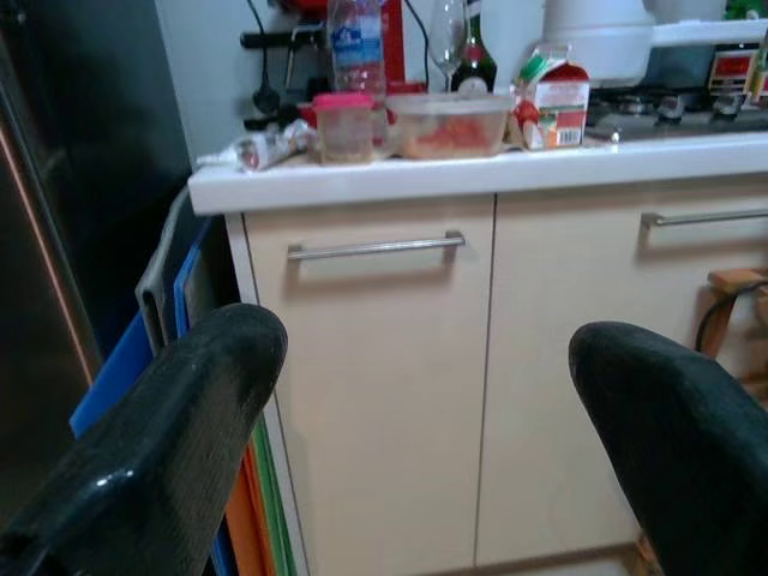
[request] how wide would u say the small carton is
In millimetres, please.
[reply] 79 mm.
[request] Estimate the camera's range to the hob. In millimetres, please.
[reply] 605 mm.
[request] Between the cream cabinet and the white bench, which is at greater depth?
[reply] The cream cabinet.
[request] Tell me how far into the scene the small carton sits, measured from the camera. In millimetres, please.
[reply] 542 mm.
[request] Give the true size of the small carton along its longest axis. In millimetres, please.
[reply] 114 mm.
